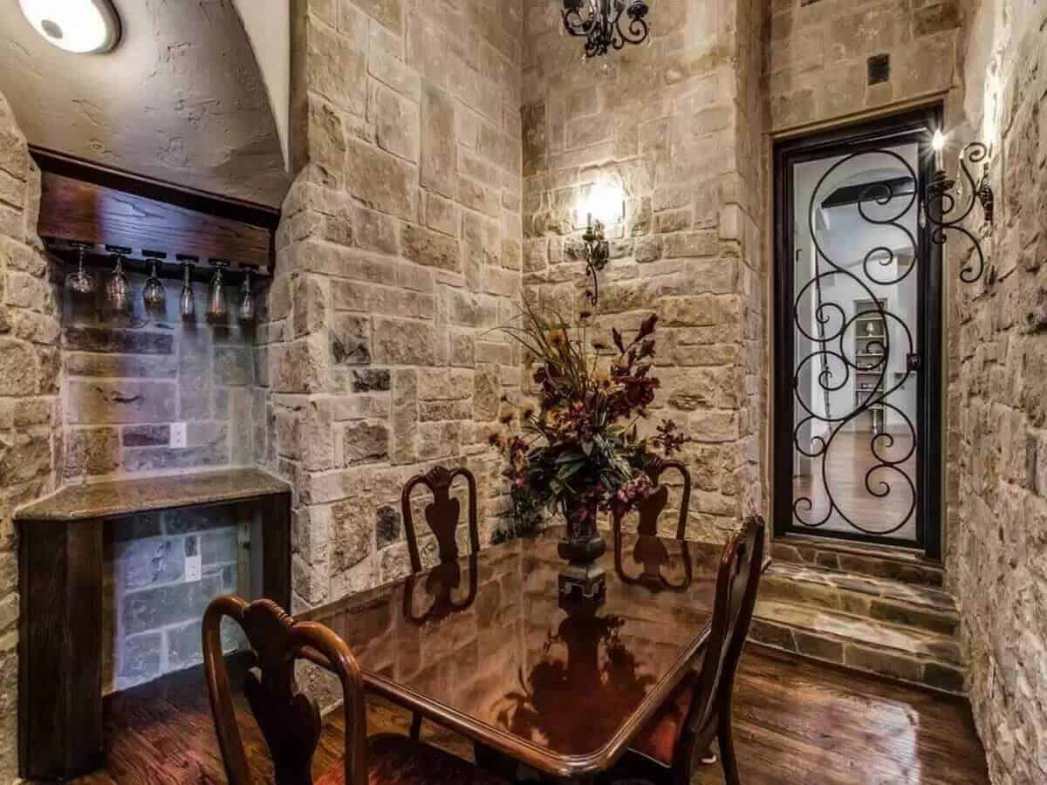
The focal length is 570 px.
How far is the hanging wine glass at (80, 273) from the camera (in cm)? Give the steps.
Opposite edges: (79, 245), (87, 293)
True span ≈ 17.2 cm
Span in the image = sqrt((87 - 79)^2 + (293 - 245)^2) = 49 px
Distance from the camera = focal length * true span / span in the image = 570 * 17.2 / 49 = 200.1 cm
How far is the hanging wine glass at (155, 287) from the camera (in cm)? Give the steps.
Opposite edges: (153, 259), (153, 309)
True span ≈ 18.8 cm
Span in the image = 309 - 259 = 50 px
Distance from the camera = focal length * true span / span in the image = 570 * 18.8 / 50 = 214.3 cm
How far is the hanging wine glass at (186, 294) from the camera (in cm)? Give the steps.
Opposite edges: (186, 262), (186, 319)
True span ≈ 22.3 cm
Span in the image = 319 - 262 = 57 px
Distance from the camera = focal length * true span / span in the image = 570 * 22.3 / 57 = 223.0 cm
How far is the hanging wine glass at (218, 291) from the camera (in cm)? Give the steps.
Opposite edges: (217, 262), (217, 320)
True span ≈ 23.3 cm
Span in the image = 320 - 262 = 58 px
Distance from the camera = focal length * true span / span in the image = 570 * 23.3 / 58 = 229.0 cm
